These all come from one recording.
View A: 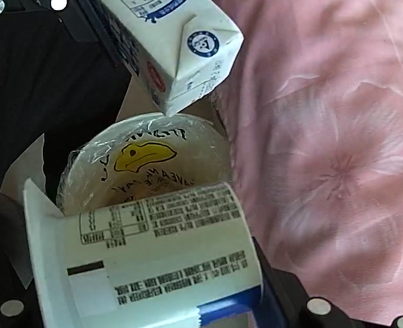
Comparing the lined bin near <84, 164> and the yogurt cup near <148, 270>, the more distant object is the lined bin.
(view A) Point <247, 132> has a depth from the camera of 11 inches.
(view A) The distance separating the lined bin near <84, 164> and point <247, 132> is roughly 9 inches.
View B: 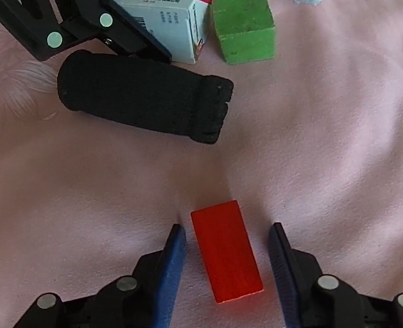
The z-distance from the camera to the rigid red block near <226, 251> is 4 inches.
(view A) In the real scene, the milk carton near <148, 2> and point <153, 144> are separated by 15 inches, point to point.
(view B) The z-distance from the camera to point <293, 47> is 5 inches.
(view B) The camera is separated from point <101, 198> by 5 inches.
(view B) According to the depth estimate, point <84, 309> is 3 inches from the camera.
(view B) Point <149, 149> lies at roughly 5 inches from the camera.
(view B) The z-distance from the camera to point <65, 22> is 4 inches.
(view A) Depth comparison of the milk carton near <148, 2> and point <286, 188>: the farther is point <286, 188>.
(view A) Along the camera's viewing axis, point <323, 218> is 8 inches out.
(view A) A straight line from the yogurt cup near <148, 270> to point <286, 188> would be 7 inches long.
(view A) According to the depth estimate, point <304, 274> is 8 inches from the camera.
